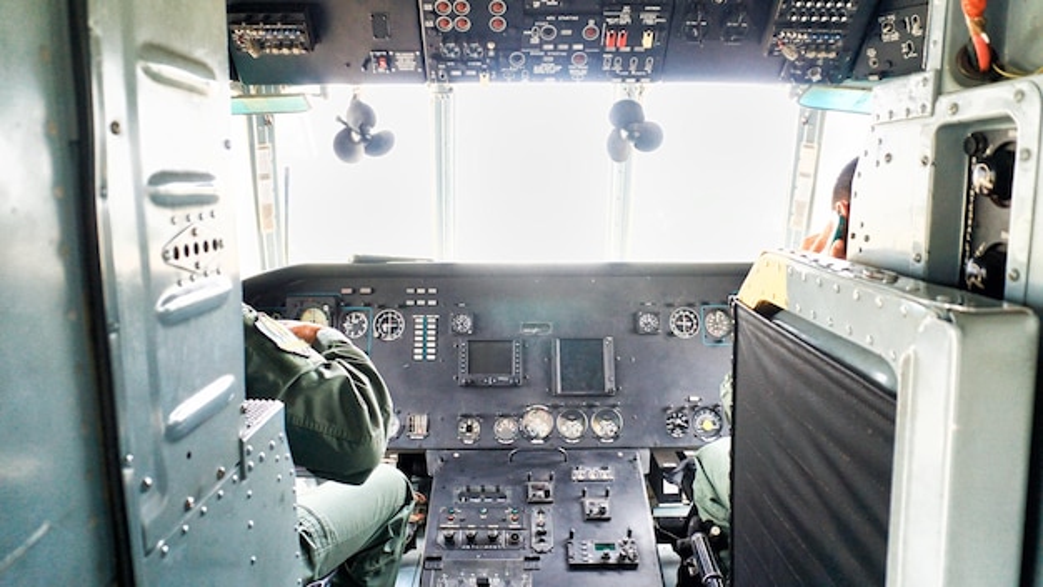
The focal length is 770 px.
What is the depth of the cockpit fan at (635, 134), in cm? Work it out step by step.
Edges: (625, 98), (625, 162)
Physical size ~ 24.2 cm
Apparent size = 162 - 98 = 64 px
Distance from the camera = focal length * physical size / apparent size = 770 * 24.2 / 64 = 291.2 cm
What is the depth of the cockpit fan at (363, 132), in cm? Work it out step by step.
Edges: (350, 99), (392, 149)
Physical size ~ 24.9 cm
Apparent size = sqrt((392 - 350)**2 + (149 - 99)**2) = 65 px
Distance from the camera = focal length * physical size / apparent size = 770 * 24.9 / 65 = 295.0 cm
